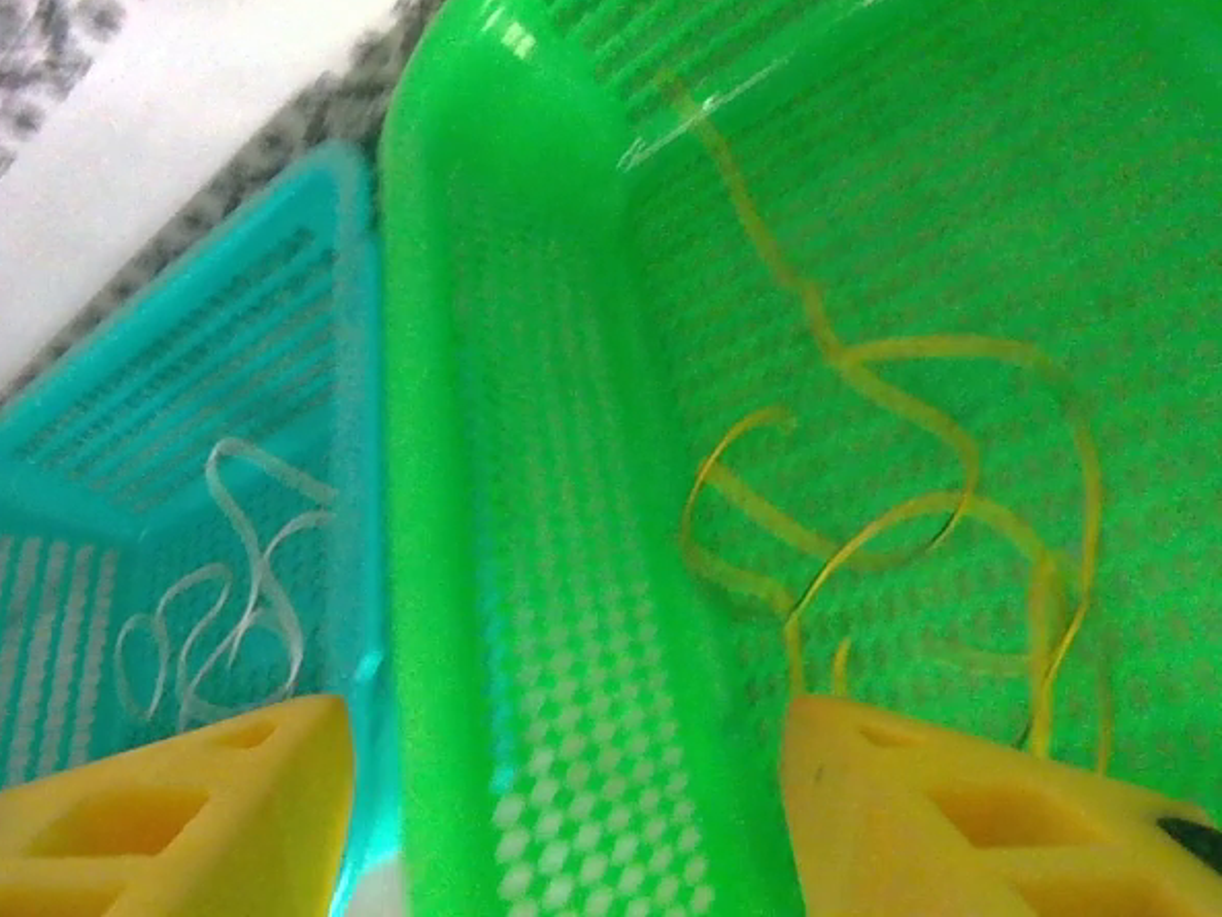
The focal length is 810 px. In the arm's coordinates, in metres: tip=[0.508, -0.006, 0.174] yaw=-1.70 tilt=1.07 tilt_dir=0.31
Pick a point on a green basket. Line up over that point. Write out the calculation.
Green basket: pixel (524, 549)
Spot straight below the gripper: (939, 789)
Gap right in the image: about -0.082 m
Gap up in the image: about 0.062 m
Image right, in the arm's axes = (cos(yaw), sin(yaw)) = (cos(-1.70), sin(-1.70)) = (-0.129, -0.992)
Image up, in the arm's axes = (-sin(yaw), cos(yaw)) = (0.992, -0.129)
Move = gap right * image right + gap up * image up = -0.082 * (-0.129, -0.992) + 0.062 * (0.992, -0.129) = (0.072, 0.073) m
Goal = tip + move = (0.508, -0.006) + (0.072, 0.073) = (0.580, 0.067) m
Distance to move = sqrt(0.072^2 + 0.073^2) = 0.103 m
Already lined up (within 0.02 m)? 0.103 >= 0.02, so no
